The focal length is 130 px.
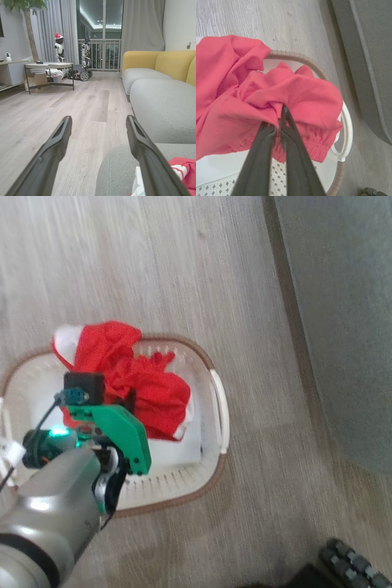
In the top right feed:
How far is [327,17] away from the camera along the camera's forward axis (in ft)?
1.40

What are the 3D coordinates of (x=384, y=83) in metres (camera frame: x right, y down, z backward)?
(0.189, -0.031, -0.290)

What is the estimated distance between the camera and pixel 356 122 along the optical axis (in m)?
0.45

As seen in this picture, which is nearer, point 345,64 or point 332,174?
point 332,174

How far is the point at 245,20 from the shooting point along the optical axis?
0.31 meters

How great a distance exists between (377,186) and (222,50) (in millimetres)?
598

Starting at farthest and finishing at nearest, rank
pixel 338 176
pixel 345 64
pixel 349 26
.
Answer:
pixel 345 64, pixel 349 26, pixel 338 176

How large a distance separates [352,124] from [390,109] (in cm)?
15.7

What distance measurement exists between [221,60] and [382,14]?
0.30 m

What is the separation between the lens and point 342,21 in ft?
1.14

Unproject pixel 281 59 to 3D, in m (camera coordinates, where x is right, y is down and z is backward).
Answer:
(-0.019, -0.055, -0.188)

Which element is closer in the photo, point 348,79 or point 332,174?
point 332,174

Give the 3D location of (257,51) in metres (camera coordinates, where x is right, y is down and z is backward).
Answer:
(-0.042, -0.054, -0.148)

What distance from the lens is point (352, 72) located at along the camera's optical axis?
0.37 metres

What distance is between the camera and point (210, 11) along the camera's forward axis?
11.04 inches

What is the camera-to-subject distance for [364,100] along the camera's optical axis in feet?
1.17

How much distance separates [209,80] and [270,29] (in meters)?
0.27

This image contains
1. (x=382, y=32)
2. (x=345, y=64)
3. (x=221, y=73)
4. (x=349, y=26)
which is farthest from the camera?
(x=345, y=64)

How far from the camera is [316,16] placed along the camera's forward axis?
0.41 metres

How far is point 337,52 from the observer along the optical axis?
43.0 centimetres

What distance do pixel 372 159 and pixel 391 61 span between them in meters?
0.35

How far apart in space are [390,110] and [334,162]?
17.7 cm
